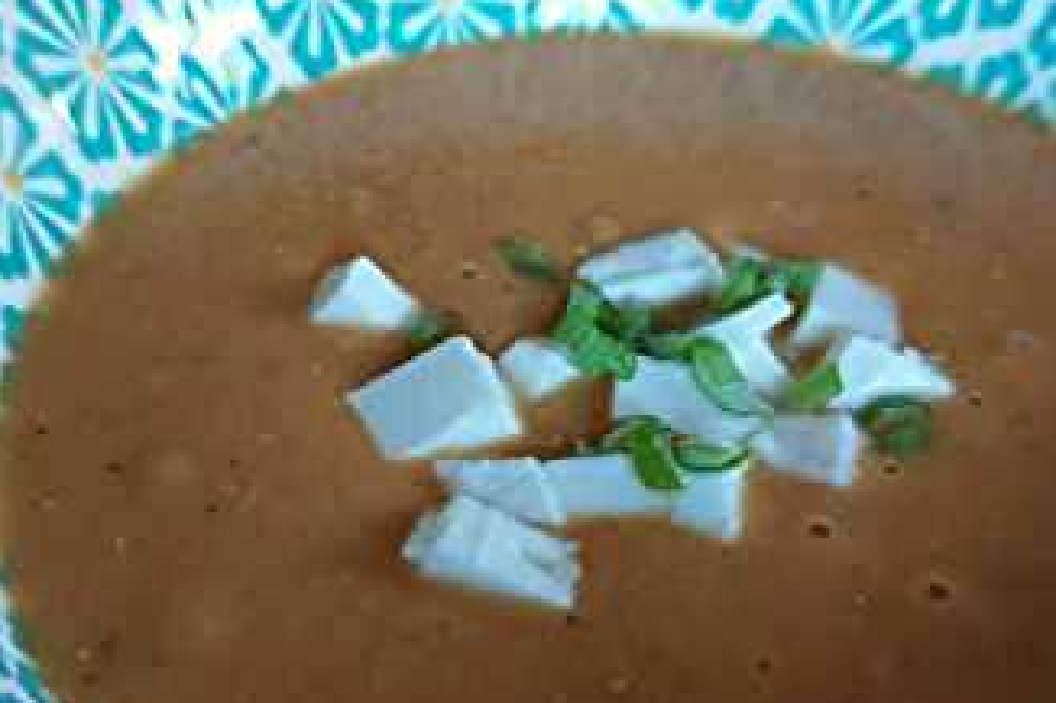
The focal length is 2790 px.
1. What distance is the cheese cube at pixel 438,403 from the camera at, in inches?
approx. 13.8 inches
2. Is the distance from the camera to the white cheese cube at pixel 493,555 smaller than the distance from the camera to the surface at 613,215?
yes
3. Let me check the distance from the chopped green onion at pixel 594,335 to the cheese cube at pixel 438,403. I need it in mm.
approx. 23 millimetres
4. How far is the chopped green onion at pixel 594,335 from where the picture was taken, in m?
approx. 0.358 metres
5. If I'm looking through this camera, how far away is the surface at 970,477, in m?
approx. 0.352 metres
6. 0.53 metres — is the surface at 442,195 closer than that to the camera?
yes
